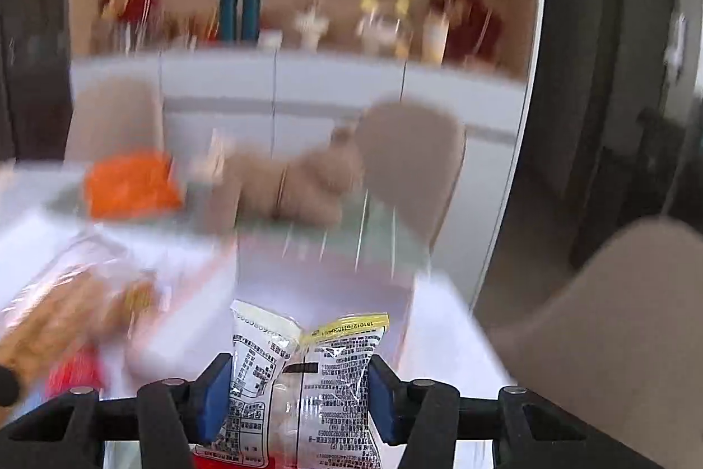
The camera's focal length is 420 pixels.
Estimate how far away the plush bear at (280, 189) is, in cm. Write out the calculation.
True span ≈ 22.6 cm
Opposite edges: (206, 208), (363, 170)
Span in the image = √((363 - 206)² + (208 - 170)²) = 162 px
Depth = focal length × true span / span in the image = 420 × 22.6 / 162 = 58.6 cm
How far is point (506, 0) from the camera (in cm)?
120.3
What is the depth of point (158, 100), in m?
1.213
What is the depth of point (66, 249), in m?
0.528
